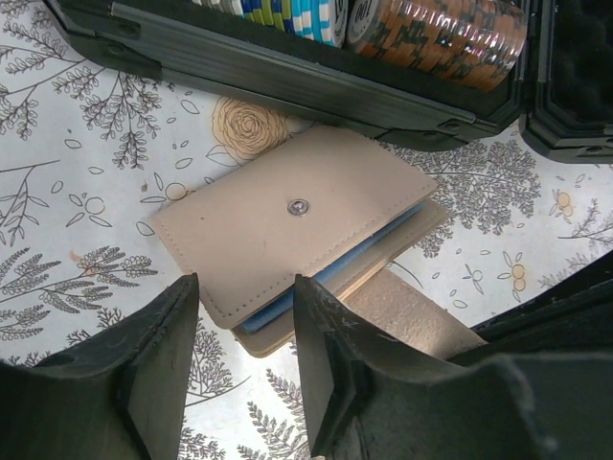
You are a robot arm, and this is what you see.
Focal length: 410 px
Q1. Would lining up on the black case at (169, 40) mean heading right? Write 1 for yes and 0 for no.
A1. 0

Q2. how far is the hand from the tan wallet at (261, 229) at the finger tips
In mm, please. Number only.
A2. 26

Q3. Along the gripper's forward direction, how far do the fingertips have left to the black case (mm)? Number only.
A3. 72

